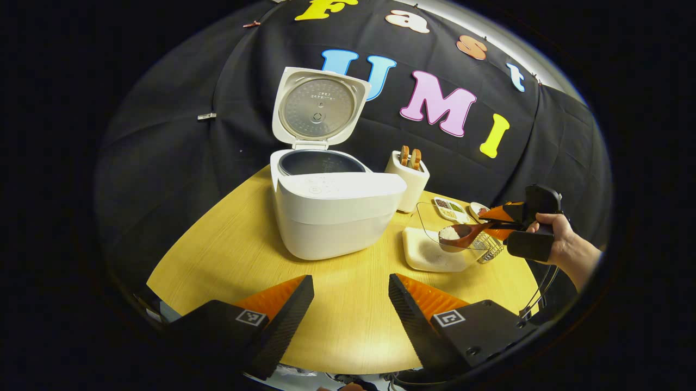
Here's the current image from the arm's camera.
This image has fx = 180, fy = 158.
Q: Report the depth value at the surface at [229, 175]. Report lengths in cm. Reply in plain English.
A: Measured from the camera, the surface at [229, 175] is 74.7 centimetres away.
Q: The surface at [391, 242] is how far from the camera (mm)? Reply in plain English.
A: Looking through the camera, the surface at [391, 242] is about 434 millimetres away.
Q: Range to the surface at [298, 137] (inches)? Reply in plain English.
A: The surface at [298, 137] is at a depth of 17.4 inches.
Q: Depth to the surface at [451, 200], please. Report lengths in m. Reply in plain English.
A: Relative to the camera, the surface at [451, 200] sits at a depth of 0.738 metres.
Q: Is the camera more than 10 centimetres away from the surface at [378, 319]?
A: yes
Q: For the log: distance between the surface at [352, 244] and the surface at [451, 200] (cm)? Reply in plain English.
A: The Euclidean distance from the surface at [352, 244] to the surface at [451, 200] measures 65.0 centimetres.
